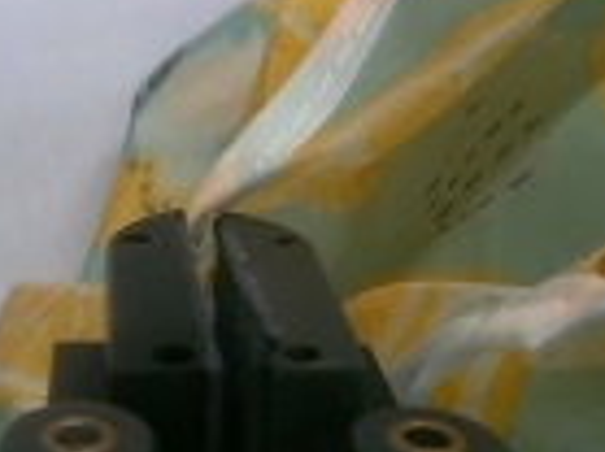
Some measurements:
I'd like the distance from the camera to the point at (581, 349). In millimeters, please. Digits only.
92

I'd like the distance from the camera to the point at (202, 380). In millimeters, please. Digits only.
84

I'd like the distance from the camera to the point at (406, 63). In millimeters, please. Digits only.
137

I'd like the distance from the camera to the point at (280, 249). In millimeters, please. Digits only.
109

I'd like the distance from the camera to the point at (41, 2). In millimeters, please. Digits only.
203

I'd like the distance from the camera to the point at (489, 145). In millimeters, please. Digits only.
138

